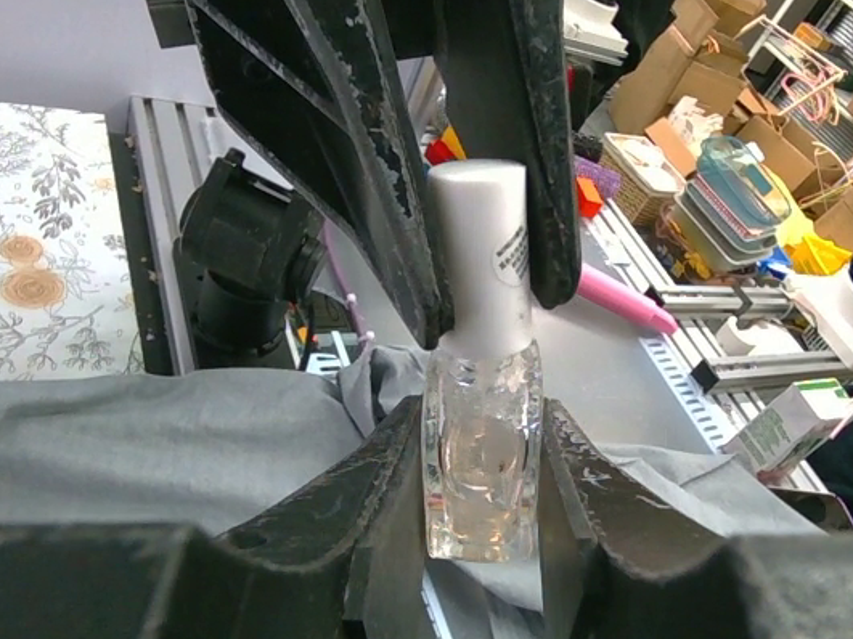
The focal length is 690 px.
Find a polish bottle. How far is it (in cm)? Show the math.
Position in the image: (482, 455)
Opposite edges: (430, 359), (541, 363)
Apparent size = √((541 − 430)² + (363 − 359)²) = 111 px
Real size ≈ 1.9 cm
Depth = focal length × real size ÷ apparent size = 690 × 1.9 ÷ 111 = 11.8 cm
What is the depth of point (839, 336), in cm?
87.5
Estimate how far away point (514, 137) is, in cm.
11.3
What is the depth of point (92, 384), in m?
0.403
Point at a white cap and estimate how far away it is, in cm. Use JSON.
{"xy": [479, 256], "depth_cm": 10.6}
